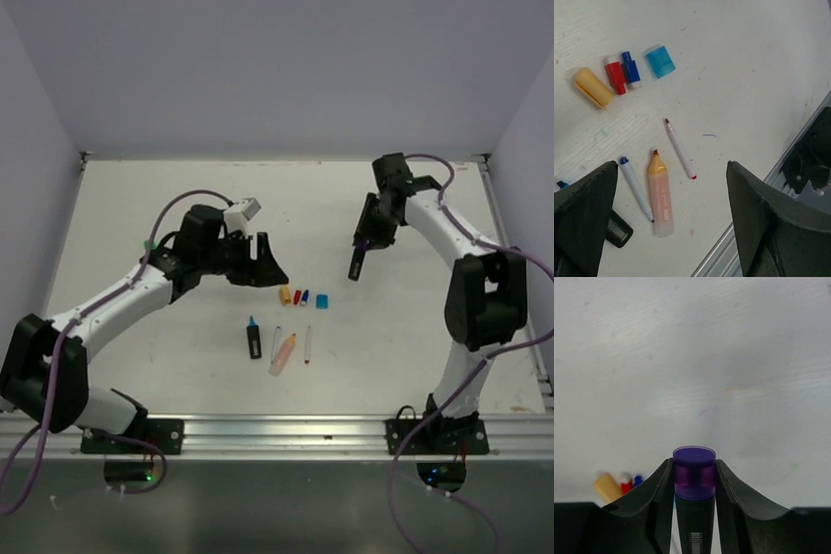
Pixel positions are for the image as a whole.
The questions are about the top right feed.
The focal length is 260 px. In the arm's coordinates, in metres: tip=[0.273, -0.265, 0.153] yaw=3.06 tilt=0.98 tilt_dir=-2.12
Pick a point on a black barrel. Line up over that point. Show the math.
Black barrel: pixel (619, 228)
Going straight down, the gripper lands at: (596, 142)
Error right in the picture ≈ 0.020 m
Error up in the picture ≈ -0.090 m
Picture right, in the arm's axes = (cos(yaw), sin(yaw)) = (cos(3.06), sin(3.06)) = (-0.997, 0.082)
Picture up, in the arm's axes = (-sin(yaw), cos(yaw)) = (-0.082, -0.997)
Move = error right × picture right + error up × picture up = 0.020 × (-0.997, 0.082) + (-0.090) × (-0.082, -0.997) = (-0.013, 0.091) m
New position = tip + move = (0.273, -0.265) + (-0.013, 0.091) = (0.260, -0.174) m
Distance to move = √((-0.013)² + 0.091²) = 0.092 m
Lined up before the move (within 0.02 m)? 0.092 ≥ 0.02, so no
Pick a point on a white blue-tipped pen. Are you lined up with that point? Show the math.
White blue-tipped pen: pixel (634, 188)
Going straight down, the gripper lands at: (596, 142)
Error right in the picture ≈ 0.040 m
Error up in the picture ≈ -0.052 m
Picture right, in the arm's axes = (cos(yaw), sin(yaw)) = (cos(3.06), sin(3.06)) = (-0.997, 0.082)
Picture up, in the arm's axes = (-sin(yaw), cos(yaw)) = (-0.082, -0.997)
Move = error right × picture right + error up × picture up = 0.040 × (-0.997, 0.082) + (-0.052) × (-0.082, -0.997) = (-0.036, 0.055) m
New position = tip + move = (0.273, -0.265) + (-0.036, 0.055) = (0.237, -0.210) m
Distance to move = √((-0.036)² + 0.055²) = 0.066 m
Lined up (within 0.02 m)? 0.066 ≥ 0.02, so no
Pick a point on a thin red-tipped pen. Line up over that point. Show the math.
Thin red-tipped pen: pixel (680, 148)
Going straight down, the gripper lands at: (596, 142)
Error right in the picture ≈ 0.101 m
Error up in the picture ≈ -0.012 m
Picture right, in the arm's axes = (cos(yaw), sin(yaw)) = (cos(3.06), sin(3.06)) = (-0.997, 0.082)
Picture up, in the arm's axes = (-sin(yaw), cos(yaw)) = (-0.082, -0.997)
Move = error right × picture right + error up × picture up = 0.101 × (-0.997, 0.082) + (-0.012) × (-0.082, -0.997) = (-0.100, 0.020) m
New position = tip + move = (0.273, -0.265) + (-0.100, 0.020) = (0.173, -0.245) m
Distance to move = √((-0.100)² + 0.020²) = 0.102 m
Lined up before the move (within 0.02 m)? 0.102 ≥ 0.02, so no
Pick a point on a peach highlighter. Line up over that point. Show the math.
Peach highlighter: pixel (659, 193)
Going straight down, the gripper lands at: (596, 142)
Error right in the picture ≈ 0.068 m
Error up in the picture ≈ -0.060 m
Picture right, in the arm's axes = (cos(yaw), sin(yaw)) = (cos(3.06), sin(3.06)) = (-0.997, 0.082)
Picture up, in the arm's axes = (-sin(yaw), cos(yaw)) = (-0.082, -0.997)
Move = error right × picture right + error up × picture up = 0.068 × (-0.997, 0.082) + (-0.060) × (-0.082, -0.997) = (-0.063, 0.065) m
New position = tip + move = (0.273, -0.265) + (-0.063, 0.065) = (0.210, -0.200) m
Distance to move = √((-0.063)² + 0.065²) = 0.091 m
Lined up before the move (within 0.02 m)? 0.091 ≥ 0.02, so no
